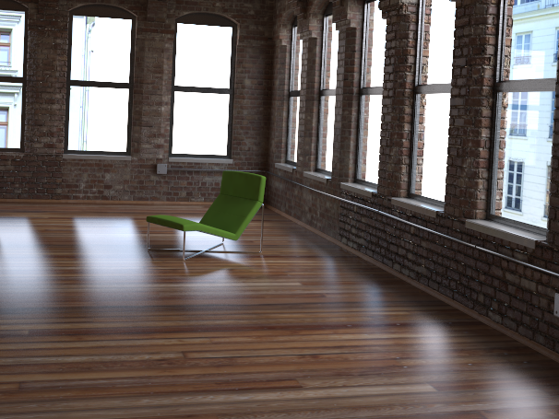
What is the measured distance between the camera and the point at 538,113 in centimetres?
553

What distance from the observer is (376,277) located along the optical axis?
7.32 m

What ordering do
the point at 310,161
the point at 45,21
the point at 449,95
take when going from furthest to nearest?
the point at 45,21
the point at 310,161
the point at 449,95

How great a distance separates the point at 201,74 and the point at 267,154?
1551mm

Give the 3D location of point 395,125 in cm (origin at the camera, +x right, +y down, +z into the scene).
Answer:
(108, -78, 758)

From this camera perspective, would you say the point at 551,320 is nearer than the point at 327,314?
Yes

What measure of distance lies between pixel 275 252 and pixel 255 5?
5.00 metres

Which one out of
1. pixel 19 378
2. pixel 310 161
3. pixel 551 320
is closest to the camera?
pixel 19 378

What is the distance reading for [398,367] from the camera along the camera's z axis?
15.6 feet

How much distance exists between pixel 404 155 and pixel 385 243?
0.86 metres

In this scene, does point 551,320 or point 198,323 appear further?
point 198,323

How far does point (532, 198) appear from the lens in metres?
5.60

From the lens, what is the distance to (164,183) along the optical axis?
39.4 feet

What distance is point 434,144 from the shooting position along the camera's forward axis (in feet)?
23.3

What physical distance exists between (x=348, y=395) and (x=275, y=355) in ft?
2.39

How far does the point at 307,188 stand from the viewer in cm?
1013

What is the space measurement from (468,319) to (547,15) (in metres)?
2.22

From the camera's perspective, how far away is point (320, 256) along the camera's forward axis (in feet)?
27.1

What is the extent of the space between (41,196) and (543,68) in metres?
8.01

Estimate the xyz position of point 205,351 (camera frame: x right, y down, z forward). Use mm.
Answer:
(-437, 833, 4907)

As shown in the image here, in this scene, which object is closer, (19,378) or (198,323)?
(19,378)

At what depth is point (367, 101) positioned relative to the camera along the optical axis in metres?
8.69

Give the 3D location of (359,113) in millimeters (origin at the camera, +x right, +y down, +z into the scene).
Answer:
(875, -1052, 8895)
